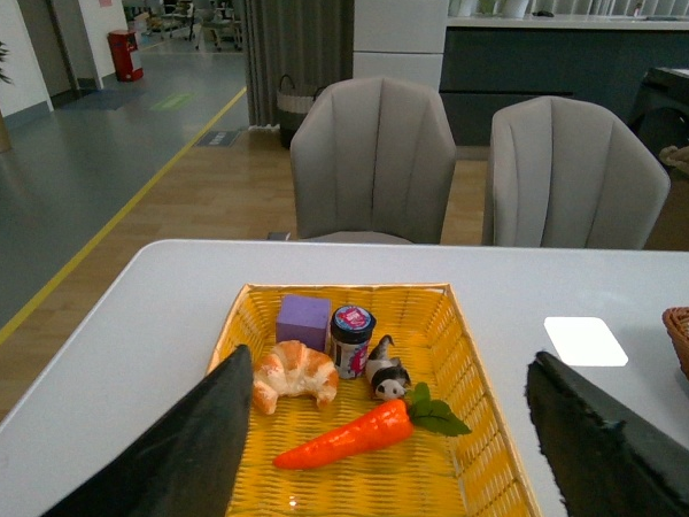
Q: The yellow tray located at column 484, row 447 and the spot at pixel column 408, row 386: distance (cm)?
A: 10.8
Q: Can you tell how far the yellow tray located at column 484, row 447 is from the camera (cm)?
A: 42.1
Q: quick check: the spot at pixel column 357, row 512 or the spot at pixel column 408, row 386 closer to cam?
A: spot at pixel column 357, row 512
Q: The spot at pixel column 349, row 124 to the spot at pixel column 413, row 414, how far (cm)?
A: 88.2
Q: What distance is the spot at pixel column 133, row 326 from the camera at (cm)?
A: 64.3
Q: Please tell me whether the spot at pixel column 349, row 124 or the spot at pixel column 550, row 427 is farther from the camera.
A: spot at pixel column 349, row 124
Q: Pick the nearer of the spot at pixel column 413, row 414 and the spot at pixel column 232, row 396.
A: spot at pixel column 232, row 396
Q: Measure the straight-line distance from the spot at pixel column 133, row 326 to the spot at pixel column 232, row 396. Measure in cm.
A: 62.7
